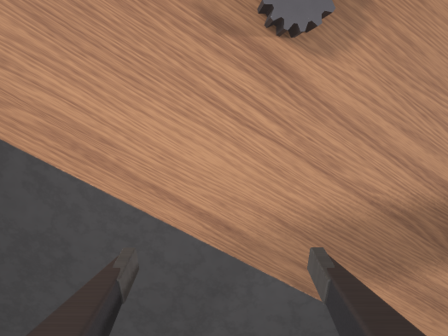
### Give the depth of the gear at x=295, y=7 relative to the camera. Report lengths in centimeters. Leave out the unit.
16.1

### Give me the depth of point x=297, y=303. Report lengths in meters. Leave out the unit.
1.154

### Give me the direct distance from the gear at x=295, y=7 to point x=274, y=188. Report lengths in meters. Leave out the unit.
0.135

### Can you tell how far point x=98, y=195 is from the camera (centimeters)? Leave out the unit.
94.6

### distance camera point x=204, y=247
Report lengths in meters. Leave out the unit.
1.038

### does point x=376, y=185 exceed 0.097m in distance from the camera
yes

